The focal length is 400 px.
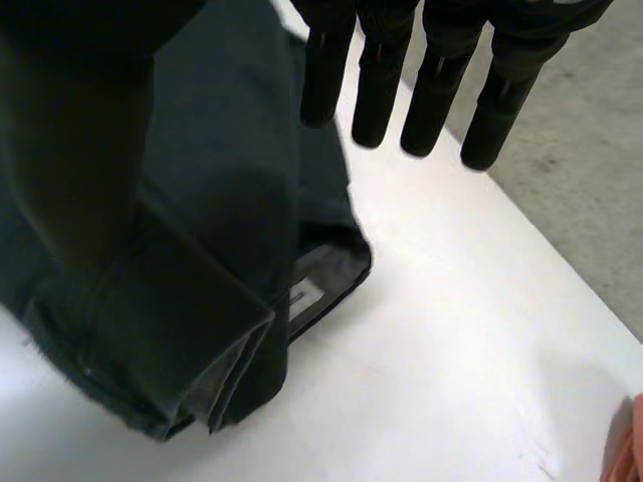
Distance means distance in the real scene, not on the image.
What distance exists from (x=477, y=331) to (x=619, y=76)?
0.415m

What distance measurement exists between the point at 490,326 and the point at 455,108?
41.6 cm

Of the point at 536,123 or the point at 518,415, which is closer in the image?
the point at 518,415

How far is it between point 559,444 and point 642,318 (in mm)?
356

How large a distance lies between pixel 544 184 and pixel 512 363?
351 millimetres

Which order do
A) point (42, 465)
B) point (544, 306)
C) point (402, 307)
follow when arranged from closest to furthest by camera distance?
point (42, 465) → point (402, 307) → point (544, 306)

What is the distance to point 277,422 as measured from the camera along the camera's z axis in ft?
0.662

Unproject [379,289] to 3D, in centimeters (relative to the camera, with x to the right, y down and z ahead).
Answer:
(4.8, 4.1, 31.0)

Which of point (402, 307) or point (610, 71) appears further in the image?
point (610, 71)

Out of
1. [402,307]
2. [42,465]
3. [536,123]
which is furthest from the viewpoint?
[536,123]

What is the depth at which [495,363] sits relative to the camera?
12.94 inches

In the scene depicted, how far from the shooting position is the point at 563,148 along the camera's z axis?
56.0cm

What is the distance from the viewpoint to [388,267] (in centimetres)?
33.3

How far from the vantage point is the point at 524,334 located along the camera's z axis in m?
0.381

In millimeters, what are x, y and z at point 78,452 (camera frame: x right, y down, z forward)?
(-95, 85, 155)

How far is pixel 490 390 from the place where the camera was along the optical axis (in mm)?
304

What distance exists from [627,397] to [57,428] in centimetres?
51.6

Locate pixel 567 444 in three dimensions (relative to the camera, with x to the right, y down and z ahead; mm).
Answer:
(199, 165, 313)

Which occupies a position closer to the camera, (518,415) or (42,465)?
(42,465)

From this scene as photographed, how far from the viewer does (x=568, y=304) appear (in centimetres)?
48.1

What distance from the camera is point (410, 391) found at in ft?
0.856

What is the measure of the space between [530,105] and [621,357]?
358mm

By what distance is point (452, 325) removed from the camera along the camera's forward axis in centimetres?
32.9
